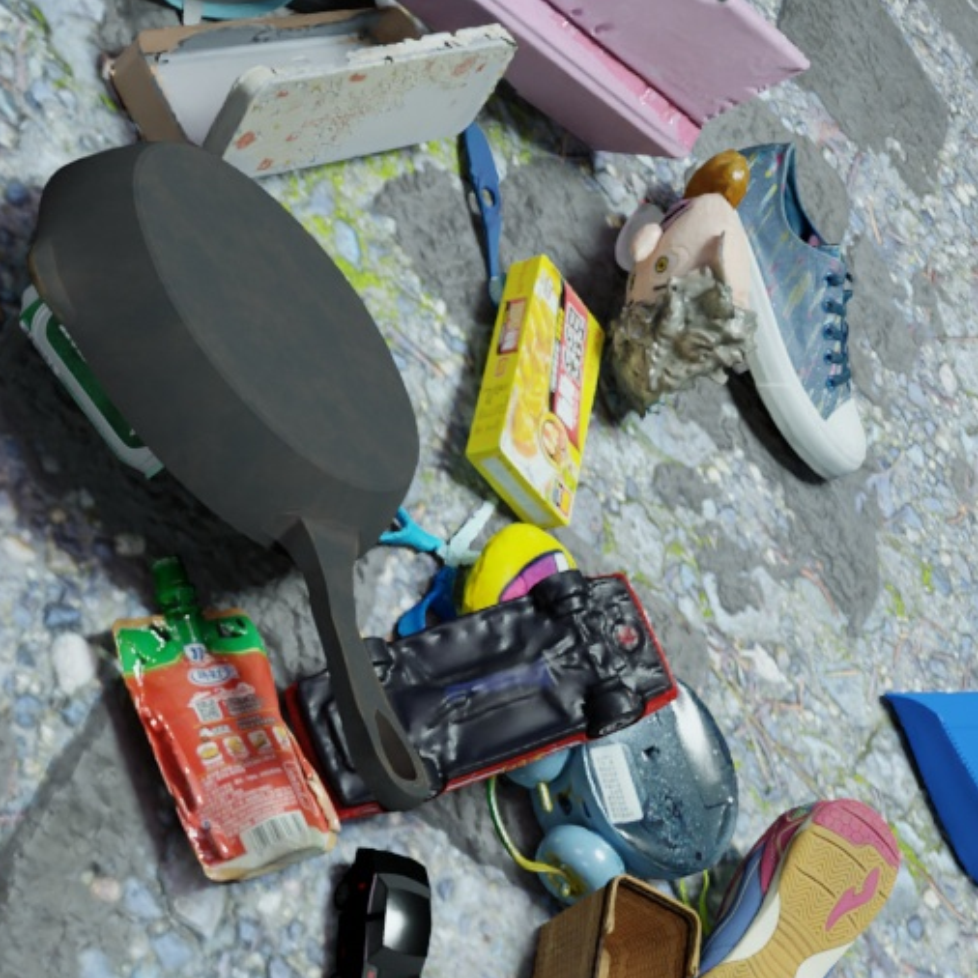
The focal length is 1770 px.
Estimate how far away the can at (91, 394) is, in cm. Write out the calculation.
Edges: (21, 297), (149, 477)
Physical span across the view ≈ 10.3 cm
Apparent span = √((149 - 21)² + (477 - 297)²) = 221 px
Distance from the camera = focal length × physical span / apparent span = 1770 × 10.3 / 221 = 82.5 cm
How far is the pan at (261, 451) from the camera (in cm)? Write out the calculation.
Edges: (41, 197), (435, 785)
Physical span across the view ≈ 32.5 cm
Apparent span = √((435 - 41)² + (785 - 197)²) = 708 px
Distance from the camera = focal length × physical span / apparent span = 1770 × 32.5 / 708 = 81.2 cm
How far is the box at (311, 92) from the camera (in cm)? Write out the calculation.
Edges: (117, 92), (515, 52)
Physical span across the view ≈ 21.9 cm
Apparent span = √((515 - 117)² + (92 - 52)²) = 400 px
Distance from the camera = focal length × physical span / apparent span = 1770 × 21.9 / 400 = 96.9 cm
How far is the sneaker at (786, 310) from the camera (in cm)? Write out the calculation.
Edges: (777, 142), (820, 476)
Physical span across the view ≈ 22.6 cm
Apparent span = √((820 - 777)² + (476 - 142)²) = 337 px
Distance from the camera = focal length × physical span / apparent span = 1770 × 22.6 / 337 = 118.7 cm
